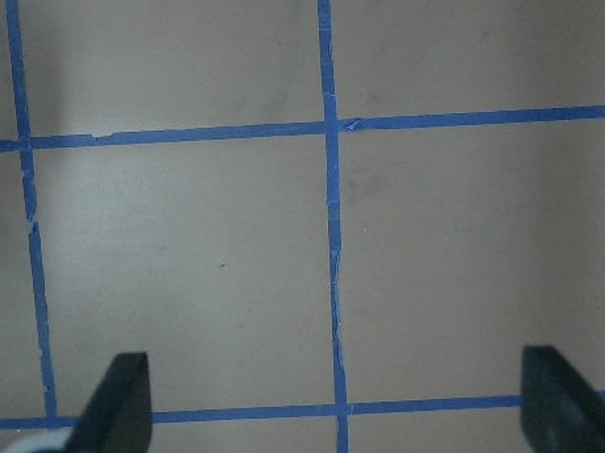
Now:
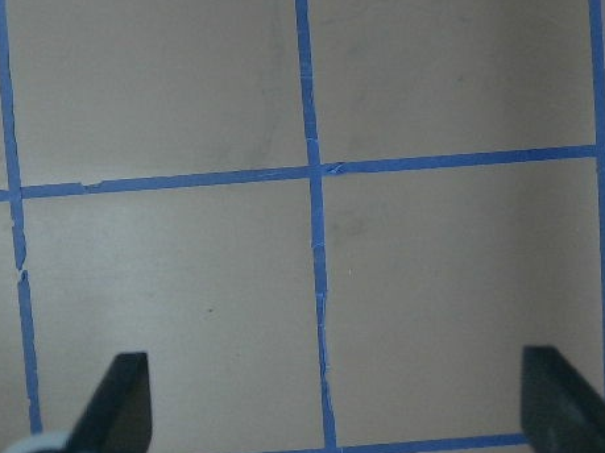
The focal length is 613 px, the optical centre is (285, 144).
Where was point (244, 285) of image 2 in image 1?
[256, 241]
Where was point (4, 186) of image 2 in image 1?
[14, 136]
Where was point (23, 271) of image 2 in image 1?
[33, 223]
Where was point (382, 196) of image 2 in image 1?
[400, 154]
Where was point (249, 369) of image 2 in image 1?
[260, 325]
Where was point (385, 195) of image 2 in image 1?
[403, 153]
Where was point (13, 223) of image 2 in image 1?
[23, 173]
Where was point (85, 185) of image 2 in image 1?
[95, 136]
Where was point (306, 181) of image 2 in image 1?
[322, 136]
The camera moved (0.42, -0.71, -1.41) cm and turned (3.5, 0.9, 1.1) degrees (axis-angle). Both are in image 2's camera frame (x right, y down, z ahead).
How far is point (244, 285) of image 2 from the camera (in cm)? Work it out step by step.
Same point in image 1: (256, 241)
Lens distortion: small
Without the rotation = (256, 241) rotated by (-3.5, -0.9, -1.1) degrees = (248, 281)
Shift in x = 248 - 244 = 4 px, too small to triangulate
Estimated depth ≈ 50.2 cm
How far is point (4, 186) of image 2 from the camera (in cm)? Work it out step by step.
Same point in image 1: (14, 136)
Lens distortion: small
Without the rotation = (14, 136) rotated by (-3.5, -0.9, -1.1) degrees = (2, 179)
Shift in y = 179 - 186 = -7 px, too small to triangulate
Estimated depth ≈ 49.6 cm
